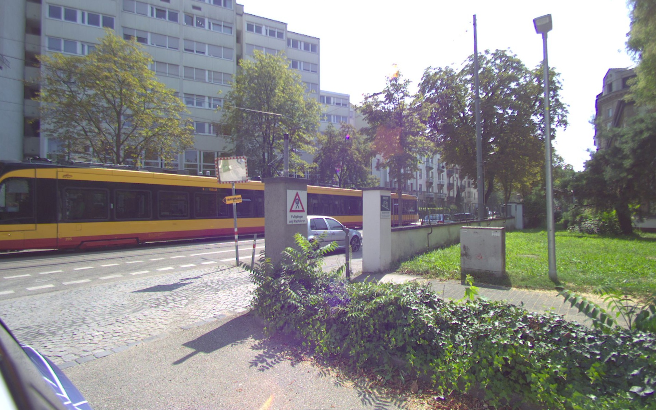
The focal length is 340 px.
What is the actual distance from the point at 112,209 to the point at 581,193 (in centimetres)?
2111

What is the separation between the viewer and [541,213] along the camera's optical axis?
24.2m

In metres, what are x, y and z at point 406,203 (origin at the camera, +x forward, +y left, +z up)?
(9.15, -2.24, 0.02)

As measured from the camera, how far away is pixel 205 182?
17351 millimetres

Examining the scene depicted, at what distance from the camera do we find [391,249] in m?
7.85

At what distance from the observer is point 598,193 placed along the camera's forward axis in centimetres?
1598

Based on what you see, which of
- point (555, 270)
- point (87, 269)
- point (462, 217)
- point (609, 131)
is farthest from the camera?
point (609, 131)

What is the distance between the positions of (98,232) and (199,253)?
4.14 m

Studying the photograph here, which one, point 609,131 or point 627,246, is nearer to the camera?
point 627,246

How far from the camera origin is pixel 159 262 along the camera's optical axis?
10973mm

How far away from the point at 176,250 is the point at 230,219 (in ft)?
13.6

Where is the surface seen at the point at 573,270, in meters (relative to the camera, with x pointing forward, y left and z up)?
(6.90, -5.07, -1.30)

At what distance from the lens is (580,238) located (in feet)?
44.3

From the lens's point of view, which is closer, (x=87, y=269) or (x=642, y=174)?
(x=87, y=269)

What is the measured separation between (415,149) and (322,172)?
72.6 ft

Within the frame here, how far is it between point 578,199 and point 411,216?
12119 mm

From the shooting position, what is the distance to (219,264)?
36.2ft

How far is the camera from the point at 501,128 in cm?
2688

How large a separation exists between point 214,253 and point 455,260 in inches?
349

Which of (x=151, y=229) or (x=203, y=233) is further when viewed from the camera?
(x=203, y=233)

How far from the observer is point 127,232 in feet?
47.0

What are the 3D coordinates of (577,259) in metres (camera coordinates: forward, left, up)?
(8.02, -5.99, -1.28)

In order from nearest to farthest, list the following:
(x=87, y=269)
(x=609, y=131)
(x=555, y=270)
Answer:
(x=555, y=270), (x=87, y=269), (x=609, y=131)
